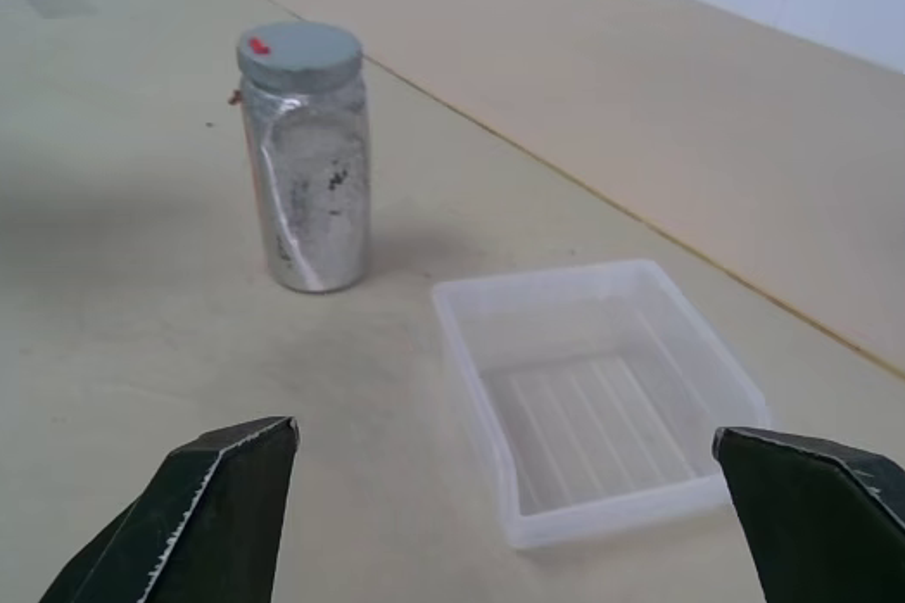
| measured distance the silver cylindrical jar located at <306, 120> to the grey ribbed lid located at <294, 57> | 2.3 centimeters. |
| the silver cylindrical jar span across | 5.0 centimeters. |
| longest side of the silver cylindrical jar | 11.4 centimeters. |
| the silver cylindrical jar camera range | 27.6 centimeters. |
